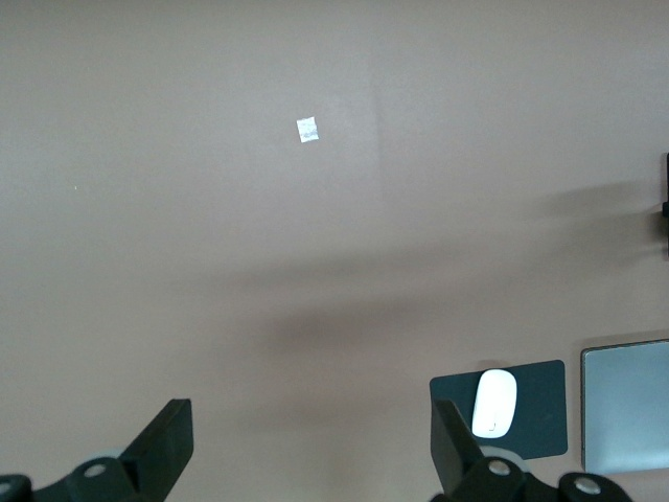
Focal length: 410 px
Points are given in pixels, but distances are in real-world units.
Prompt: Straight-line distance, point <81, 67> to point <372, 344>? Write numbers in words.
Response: Fifty-four centimetres

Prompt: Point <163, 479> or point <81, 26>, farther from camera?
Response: Point <81, 26>

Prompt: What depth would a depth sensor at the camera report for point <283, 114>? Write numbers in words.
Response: Fifty-four centimetres

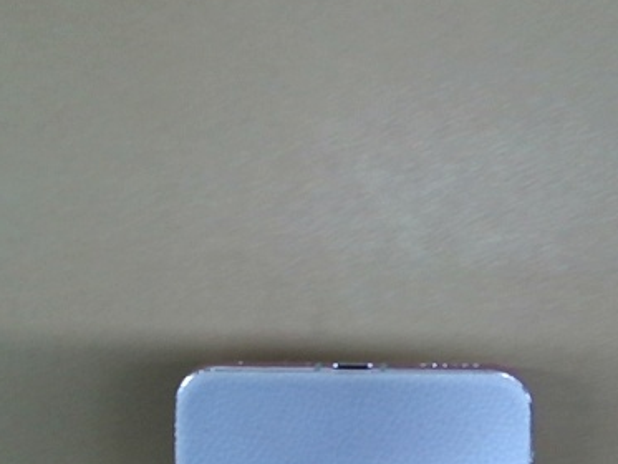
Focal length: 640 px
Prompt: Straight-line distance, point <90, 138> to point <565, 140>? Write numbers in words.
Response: Eleven centimetres

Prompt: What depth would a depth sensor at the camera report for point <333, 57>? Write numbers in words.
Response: Fifteen centimetres

